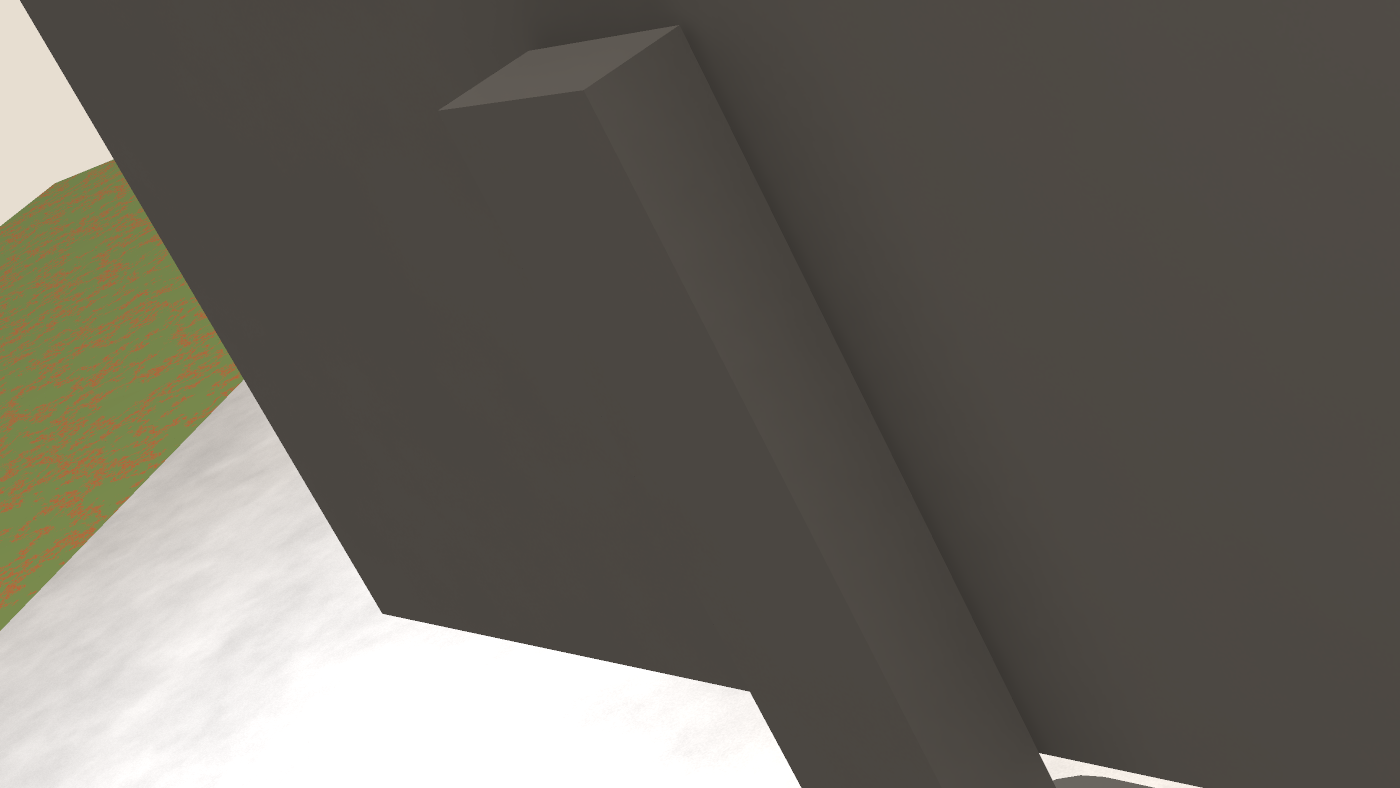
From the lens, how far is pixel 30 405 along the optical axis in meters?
4.802

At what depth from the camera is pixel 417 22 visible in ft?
1.764

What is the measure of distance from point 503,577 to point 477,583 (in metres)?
0.019

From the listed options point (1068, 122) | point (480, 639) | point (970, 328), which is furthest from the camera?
point (480, 639)

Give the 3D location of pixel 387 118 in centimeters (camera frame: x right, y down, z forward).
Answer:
(-7.3, -6.4, 57.4)

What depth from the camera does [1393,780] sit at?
43.7cm

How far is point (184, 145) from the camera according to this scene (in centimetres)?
67.0

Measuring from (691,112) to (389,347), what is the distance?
204 millimetres

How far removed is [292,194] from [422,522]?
0.111 meters

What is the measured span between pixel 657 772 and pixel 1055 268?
17.18 inches

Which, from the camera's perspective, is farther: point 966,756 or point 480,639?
point 480,639

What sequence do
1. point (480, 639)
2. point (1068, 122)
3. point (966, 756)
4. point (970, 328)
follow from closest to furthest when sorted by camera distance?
point (1068, 122) → point (970, 328) → point (966, 756) → point (480, 639)

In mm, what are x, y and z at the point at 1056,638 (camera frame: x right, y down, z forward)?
(71, 49, 492)

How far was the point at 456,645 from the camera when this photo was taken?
1.003 meters

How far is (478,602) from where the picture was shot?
2.308 ft

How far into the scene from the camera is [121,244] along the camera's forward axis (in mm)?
5849

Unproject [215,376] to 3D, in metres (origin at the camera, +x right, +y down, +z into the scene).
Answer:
(-0.852, -0.031, 4.343)

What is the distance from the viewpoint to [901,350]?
47.3 centimetres

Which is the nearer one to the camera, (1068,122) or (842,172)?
(1068,122)

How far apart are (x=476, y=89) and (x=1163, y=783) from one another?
1.010 feet

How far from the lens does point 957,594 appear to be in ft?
1.657

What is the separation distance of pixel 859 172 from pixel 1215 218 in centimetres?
8.2
